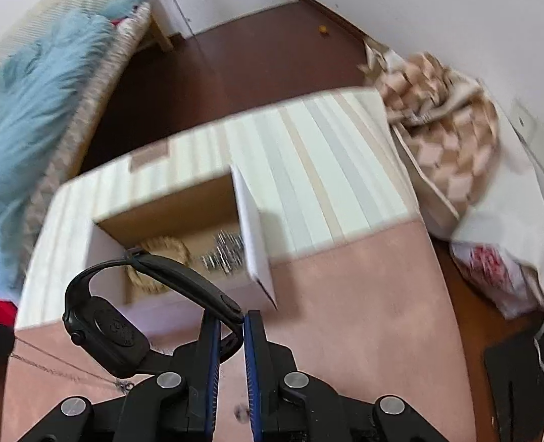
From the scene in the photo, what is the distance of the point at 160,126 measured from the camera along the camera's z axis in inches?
53.81

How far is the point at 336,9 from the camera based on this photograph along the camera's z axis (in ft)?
4.82

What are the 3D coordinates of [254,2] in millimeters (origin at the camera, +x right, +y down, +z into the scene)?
(-74, -1681, 1961)

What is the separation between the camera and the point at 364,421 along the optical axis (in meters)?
0.07

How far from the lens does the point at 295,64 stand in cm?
138.3

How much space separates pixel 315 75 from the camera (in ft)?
4.22

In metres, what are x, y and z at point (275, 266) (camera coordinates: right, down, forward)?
(0.003, 0.045, 0.302)

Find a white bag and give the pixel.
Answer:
[504, 245]

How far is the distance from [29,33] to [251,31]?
1.65 metres

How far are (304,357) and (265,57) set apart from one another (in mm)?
1603

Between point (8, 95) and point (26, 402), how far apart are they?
1.82 m

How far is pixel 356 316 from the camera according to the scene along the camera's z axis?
25.5 cm

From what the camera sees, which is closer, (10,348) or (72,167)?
(10,348)

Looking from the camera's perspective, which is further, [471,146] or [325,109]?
[471,146]

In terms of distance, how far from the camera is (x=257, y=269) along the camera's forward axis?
23.2 cm

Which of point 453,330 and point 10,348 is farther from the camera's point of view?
point 453,330

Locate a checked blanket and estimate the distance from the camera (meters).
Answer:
(446, 118), 0.643 meters

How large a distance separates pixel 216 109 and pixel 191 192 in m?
1.13

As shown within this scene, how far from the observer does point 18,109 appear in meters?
0.59

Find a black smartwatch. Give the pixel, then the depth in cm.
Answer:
(107, 332), 10.8 cm
